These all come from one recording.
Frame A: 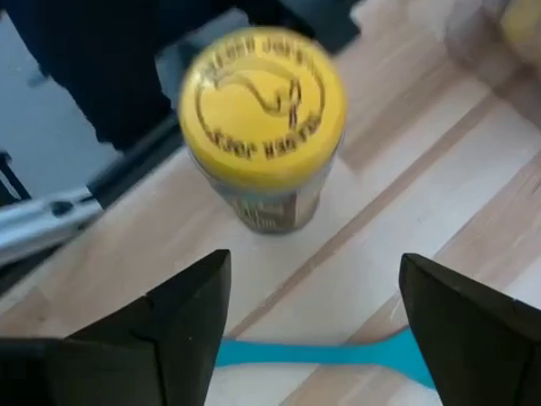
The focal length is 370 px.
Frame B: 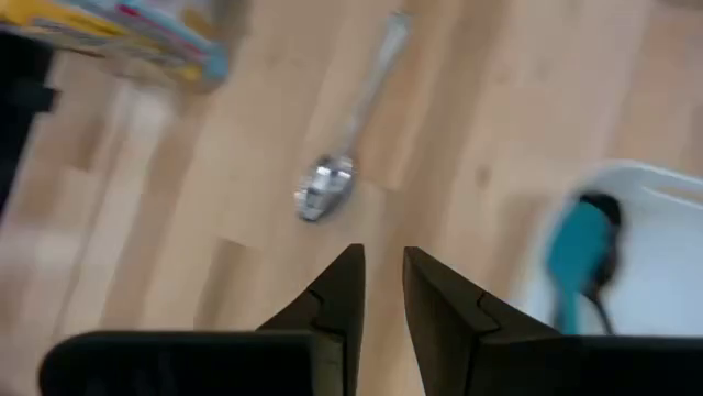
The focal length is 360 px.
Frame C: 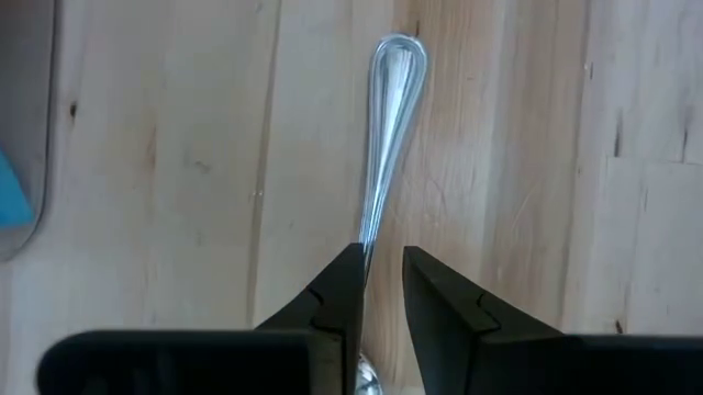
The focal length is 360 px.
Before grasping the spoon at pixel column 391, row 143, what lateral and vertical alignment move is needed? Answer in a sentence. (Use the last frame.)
The offset is 0.5 cm to the right and 2.8 cm up.

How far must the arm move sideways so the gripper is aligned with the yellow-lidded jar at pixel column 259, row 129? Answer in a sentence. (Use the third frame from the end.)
It comes to 1.7 cm to the left.

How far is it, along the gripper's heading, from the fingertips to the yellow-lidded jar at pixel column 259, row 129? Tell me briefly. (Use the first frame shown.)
The yellow-lidded jar at pixel column 259, row 129: 0.6 cm.

